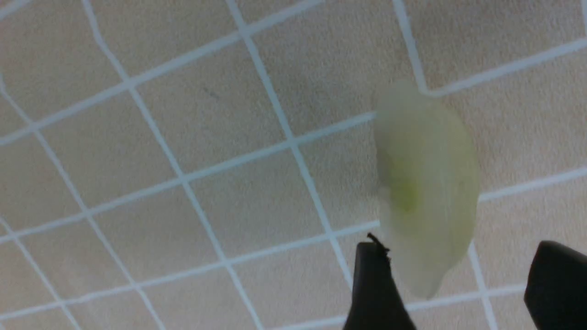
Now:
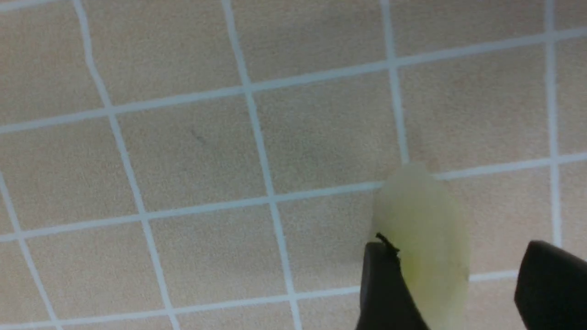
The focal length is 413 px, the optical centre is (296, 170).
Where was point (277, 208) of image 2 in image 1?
[299, 150]
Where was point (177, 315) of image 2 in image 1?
[232, 265]
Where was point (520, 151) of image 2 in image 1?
[551, 37]
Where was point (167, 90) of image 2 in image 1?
[173, 54]
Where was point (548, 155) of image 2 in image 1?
[583, 34]
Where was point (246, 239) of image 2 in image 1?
[277, 185]
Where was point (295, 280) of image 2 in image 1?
[331, 217]
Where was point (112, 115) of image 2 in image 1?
[131, 87]
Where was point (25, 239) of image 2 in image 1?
[92, 216]
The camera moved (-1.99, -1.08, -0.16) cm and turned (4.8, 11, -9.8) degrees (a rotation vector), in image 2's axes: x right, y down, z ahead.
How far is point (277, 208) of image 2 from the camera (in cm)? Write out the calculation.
Same point in image 1: (299, 150)
Lens distortion: small
With the camera's turn undone = (299, 150) rotated by (-4.8, -11, 9.8) degrees = (220, 178)
Disparity in x = 220 - 277 = -57 px
Pixels from centre = 220 - 296 = -76 px
Depth = (focal length · move right - pixels from centre · move ahead) / disparity = (413 · (-1.99) - (-76) · (-0.16)) / (-57) = (-821.87 - 12.16) / (-57) = -834.03 / (-57) = 14.6 cm
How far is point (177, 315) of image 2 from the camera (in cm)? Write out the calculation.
Same point in image 1: (232, 265)
Lens distortion: small
With the camera's turn undone = (232, 265) rotated by (-4.8, -11, 9.8) degrees = (125, 288)
Disparity in x = 125 - 177 = -52 px
Pixels from centre = 125 - 296 = -171 px
Depth = (focal length · move right - pixels from centre · move ahead) / disparity = (413 · (-1.99) - (-171) · (-0.16)) / (-52) = (-821.87 - 27.36) / (-52) = -849.23 / (-52) = 16.3 cm
